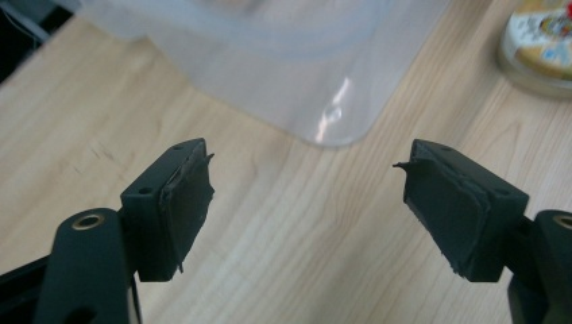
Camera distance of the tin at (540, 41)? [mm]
roughly 164 mm
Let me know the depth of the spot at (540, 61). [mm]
roughly 159 mm
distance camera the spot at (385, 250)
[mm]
roughly 163 mm
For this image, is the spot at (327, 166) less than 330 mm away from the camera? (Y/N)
Y
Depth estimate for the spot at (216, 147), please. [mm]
roughly 223 mm
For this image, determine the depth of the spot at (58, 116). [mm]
roughly 291 mm
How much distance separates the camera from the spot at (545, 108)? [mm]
roughly 171 mm
